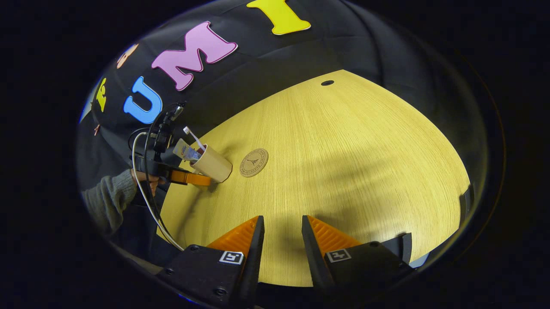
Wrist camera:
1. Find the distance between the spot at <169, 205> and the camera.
about 52.4 cm
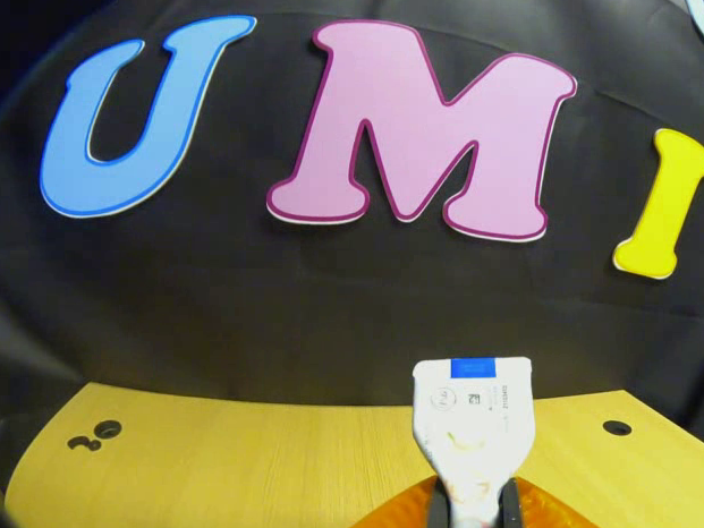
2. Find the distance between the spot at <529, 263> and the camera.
about 45.2 cm
